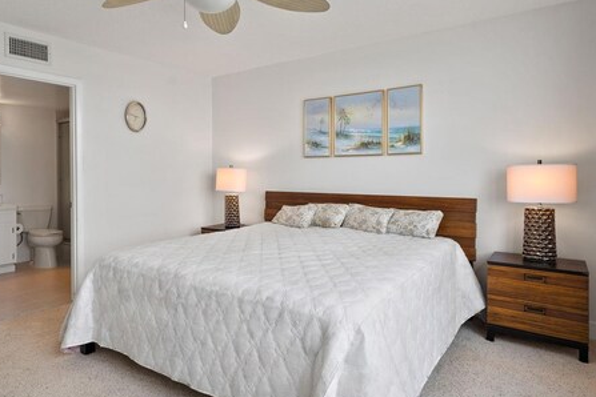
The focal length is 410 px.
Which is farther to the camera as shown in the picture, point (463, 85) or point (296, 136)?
point (296, 136)

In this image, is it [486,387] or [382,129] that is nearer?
[486,387]

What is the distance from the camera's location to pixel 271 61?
14.7ft

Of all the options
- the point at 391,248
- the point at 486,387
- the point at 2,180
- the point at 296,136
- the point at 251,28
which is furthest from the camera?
the point at 2,180

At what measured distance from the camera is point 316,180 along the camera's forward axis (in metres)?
4.35

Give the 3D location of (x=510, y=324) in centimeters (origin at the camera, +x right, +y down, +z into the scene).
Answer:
(144, 86, 293)

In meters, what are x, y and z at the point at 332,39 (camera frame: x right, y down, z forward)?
(0.31, -1.46, 3.76)

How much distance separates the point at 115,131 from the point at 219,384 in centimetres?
301

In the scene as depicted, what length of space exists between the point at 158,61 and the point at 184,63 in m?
0.29

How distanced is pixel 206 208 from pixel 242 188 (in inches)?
31.5

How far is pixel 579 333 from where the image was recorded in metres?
2.71

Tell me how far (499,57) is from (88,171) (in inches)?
148

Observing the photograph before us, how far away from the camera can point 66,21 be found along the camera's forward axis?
321 centimetres

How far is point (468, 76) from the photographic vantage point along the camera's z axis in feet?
11.4

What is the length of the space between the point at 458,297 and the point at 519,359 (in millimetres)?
501

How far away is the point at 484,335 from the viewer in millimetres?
3138

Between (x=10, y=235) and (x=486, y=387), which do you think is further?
(x=10, y=235)

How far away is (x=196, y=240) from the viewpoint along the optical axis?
3.09 m

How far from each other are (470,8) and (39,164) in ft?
19.0

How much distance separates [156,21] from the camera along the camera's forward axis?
324 cm

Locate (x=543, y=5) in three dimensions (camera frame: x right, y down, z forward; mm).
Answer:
(1813, -1432, 3123)

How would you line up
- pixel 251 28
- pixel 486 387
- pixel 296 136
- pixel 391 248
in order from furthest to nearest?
pixel 296 136 > pixel 251 28 > pixel 391 248 > pixel 486 387

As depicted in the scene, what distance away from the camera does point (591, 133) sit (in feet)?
10.0
